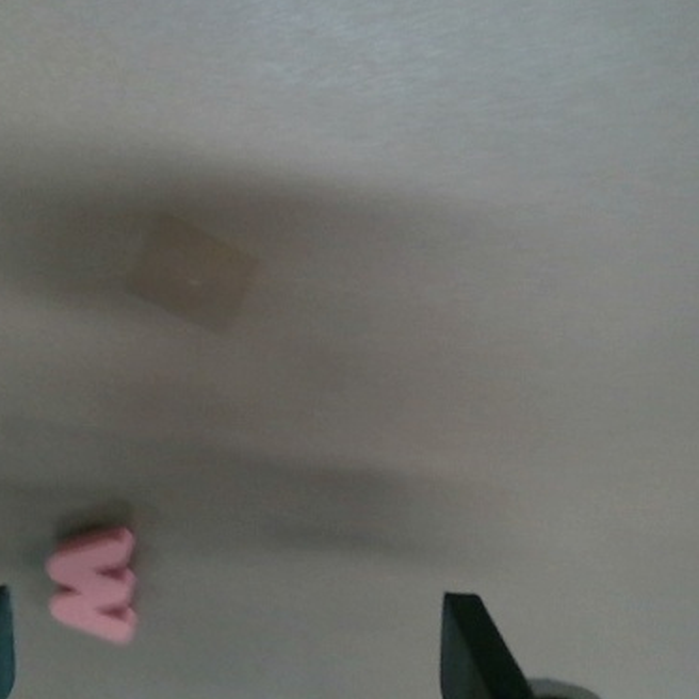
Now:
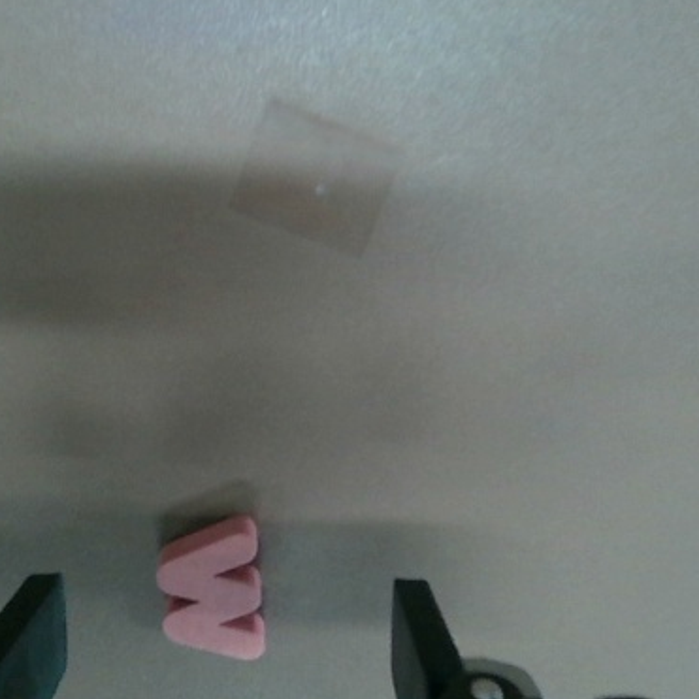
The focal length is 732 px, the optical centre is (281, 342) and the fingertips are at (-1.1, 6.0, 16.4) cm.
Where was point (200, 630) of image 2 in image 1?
[80, 615]
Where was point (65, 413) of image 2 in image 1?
out of view
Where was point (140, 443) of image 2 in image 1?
[49, 454]
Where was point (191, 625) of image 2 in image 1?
[73, 610]
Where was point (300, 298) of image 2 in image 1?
[176, 361]
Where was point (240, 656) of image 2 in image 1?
[113, 639]
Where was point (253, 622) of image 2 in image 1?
[125, 614]
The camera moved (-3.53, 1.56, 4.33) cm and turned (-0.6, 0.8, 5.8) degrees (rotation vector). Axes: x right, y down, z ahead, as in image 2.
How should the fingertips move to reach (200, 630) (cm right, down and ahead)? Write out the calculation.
Same point in image 1: (80, 615)
Lens distortion: small
With the camera's turn undone = (80, 615) rotated by (0.6, -0.8, -5.8) degrees = (98, 627)
Disparity in x = 98 - 200 = -102 px
Pixels from centre = 98 - 281 = -183 px
Depth = (focal length × move right - pixels from centre × move ahead) / disparity = (732 × (-3.53) - (-183) × 4.33) / (-102) = (-2583.96 - (-792.39)) / (-102) = -1791.57 / (-102) = 17.6 cm
Right of the camera = (x - centre x) × depth / focal length = (200 - 281) × 17.6 / 732 = -1.9 cm
Down from the camera = (y - centre y) × depth / focal length = (630 - 342) × 17.6 / 732 = 6.9 cm
Offset = (right, down, depth) - fingertips = (-1.9, 6.9, 17.6) - (-1.1, 6.0, 16.4) = (-0.8, 0.9, 1.2) cm
Would closing now pinch that exact spot? maybe
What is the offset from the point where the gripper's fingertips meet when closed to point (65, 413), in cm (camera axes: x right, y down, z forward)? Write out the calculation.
Same point in image 1: out of view, so can't triangulate
Depth by eye ≈ 16.4 cm
Right of the camera = (x - centre x) × depth / focal length = (65 - 281) × 16.4 / 732 = -4.8 cm
Down from the camera = (y - centre y) × depth / focal length = (413 - 342) × 16.4 / 732 = 1.6 cm
Offset = (right, down, depth) - fingertips = (-4.8, 1.6, 16.4) - (-1.1, 6.0, 16.4) = (-3.7, -4.4, 0.0) cm
Would closing now pinch that exact spot? no
